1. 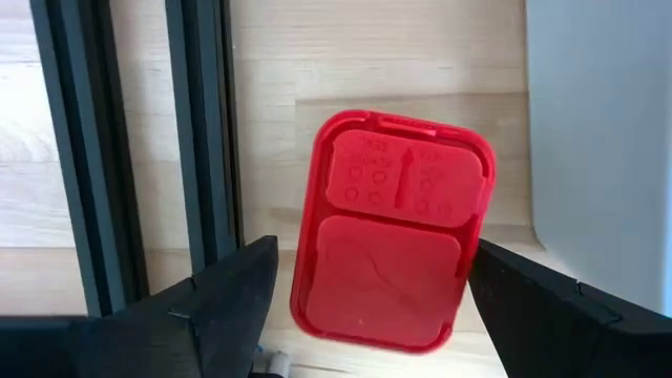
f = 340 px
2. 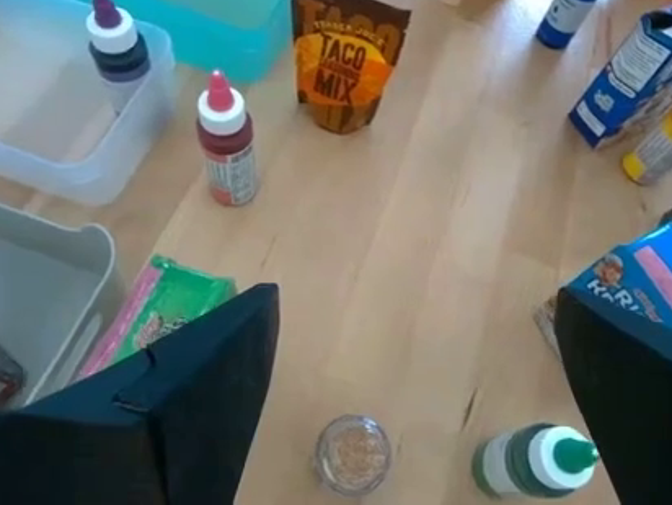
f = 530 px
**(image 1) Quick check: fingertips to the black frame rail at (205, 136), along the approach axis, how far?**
About 53 mm.

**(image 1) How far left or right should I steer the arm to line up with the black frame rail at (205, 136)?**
Left by 69 mm.

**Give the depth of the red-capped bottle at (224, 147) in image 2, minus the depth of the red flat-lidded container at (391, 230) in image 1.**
234 mm.

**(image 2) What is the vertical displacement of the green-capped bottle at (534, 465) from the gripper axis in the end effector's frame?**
Down by 144 mm.

